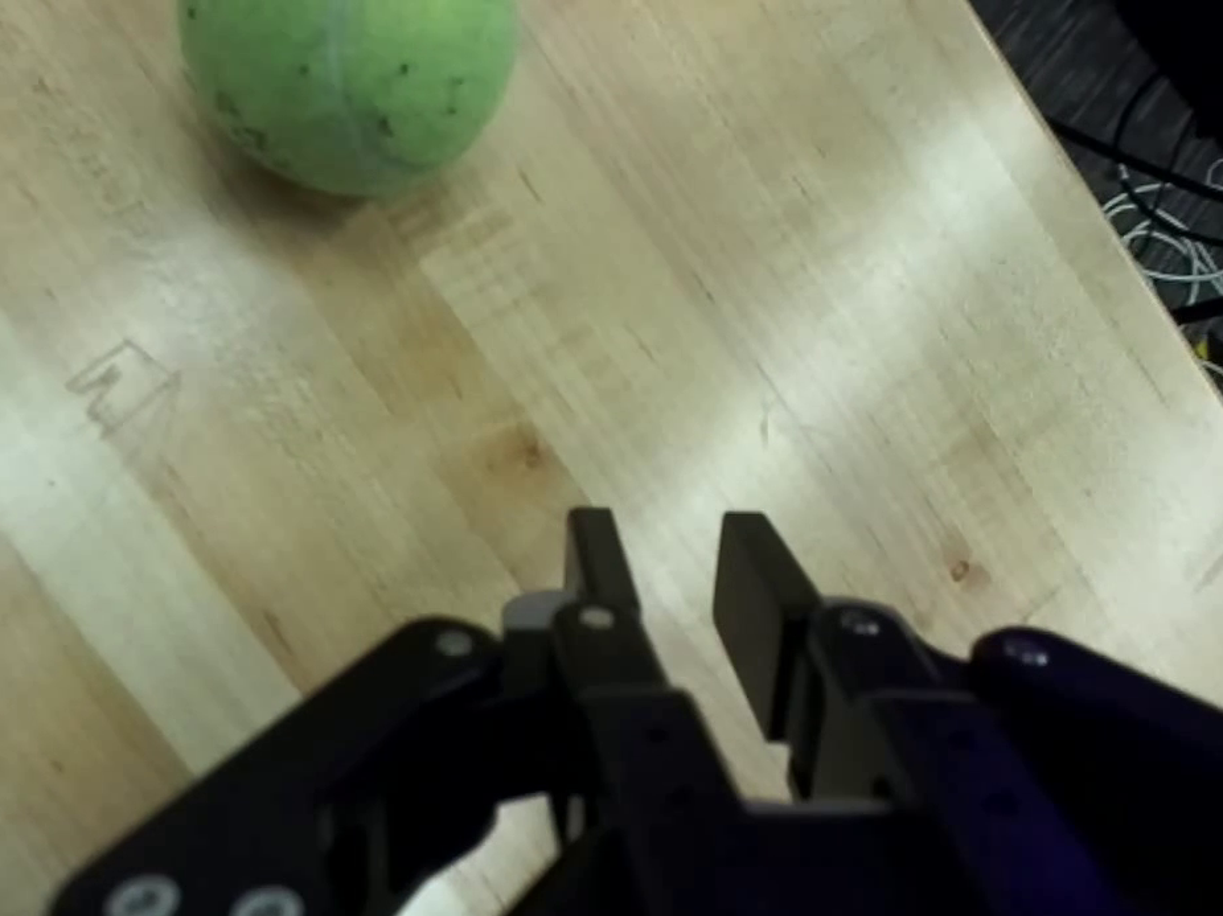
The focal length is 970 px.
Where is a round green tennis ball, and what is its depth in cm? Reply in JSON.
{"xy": [348, 87], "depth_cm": 16.7}
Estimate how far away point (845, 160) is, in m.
0.26
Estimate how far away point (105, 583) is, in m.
0.20
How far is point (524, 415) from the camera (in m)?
0.23
